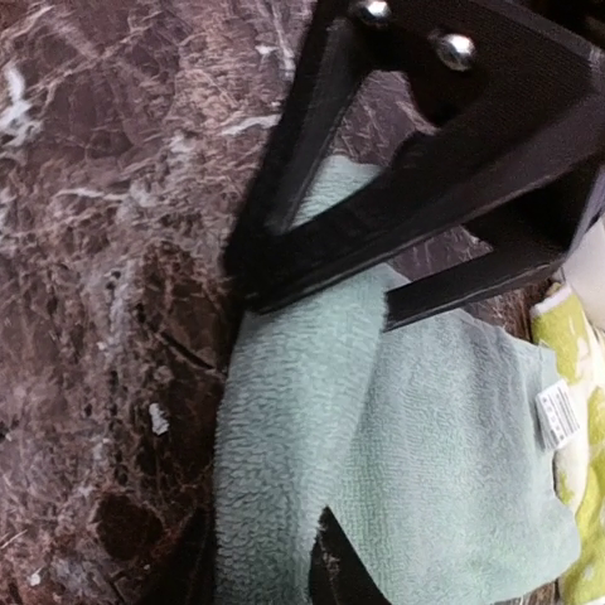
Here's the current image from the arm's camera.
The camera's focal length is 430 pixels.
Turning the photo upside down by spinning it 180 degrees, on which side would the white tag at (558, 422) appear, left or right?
Left.
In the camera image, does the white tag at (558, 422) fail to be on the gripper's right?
No.
